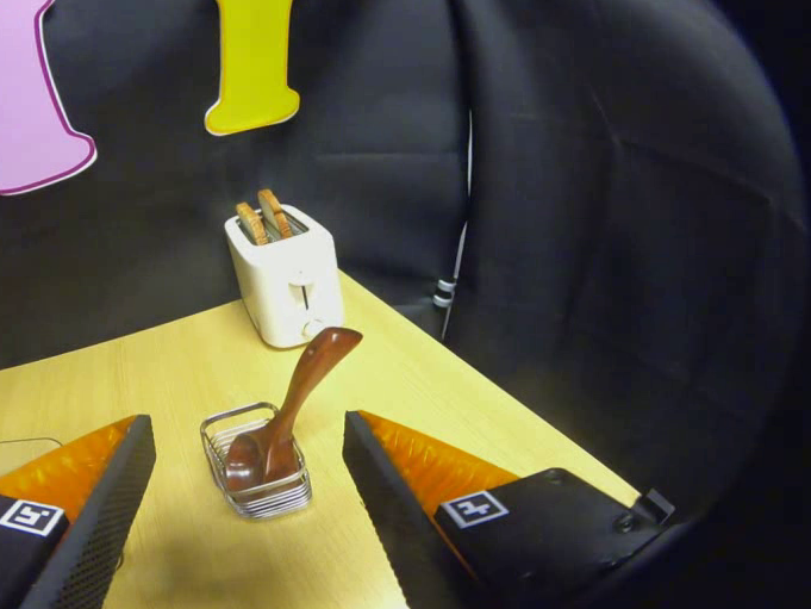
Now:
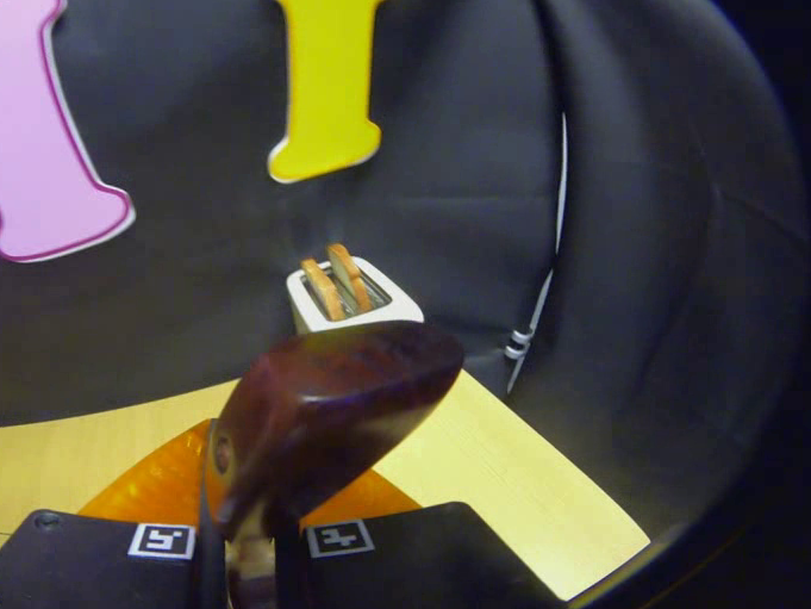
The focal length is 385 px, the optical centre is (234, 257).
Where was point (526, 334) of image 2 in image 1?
[451, 282]
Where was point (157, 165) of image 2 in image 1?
[118, 120]
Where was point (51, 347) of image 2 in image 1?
[22, 281]
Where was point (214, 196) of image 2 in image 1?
[162, 146]
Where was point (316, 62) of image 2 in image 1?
[245, 42]
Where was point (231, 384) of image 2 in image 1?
[179, 321]
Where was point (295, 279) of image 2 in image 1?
[231, 221]
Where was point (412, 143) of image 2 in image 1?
[331, 108]
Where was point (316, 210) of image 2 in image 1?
[249, 164]
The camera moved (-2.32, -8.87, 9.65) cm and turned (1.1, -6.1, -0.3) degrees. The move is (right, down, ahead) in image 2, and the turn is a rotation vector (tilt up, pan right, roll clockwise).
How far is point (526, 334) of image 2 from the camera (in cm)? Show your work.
In image 1: (451, 282)
Lens distortion: too large to triangulate
Estimated depth ≈ 54.6 cm
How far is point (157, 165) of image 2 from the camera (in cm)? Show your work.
In image 1: (118, 120)
Lens distortion: too large to triangulate
Estimated depth ≈ 38.1 cm
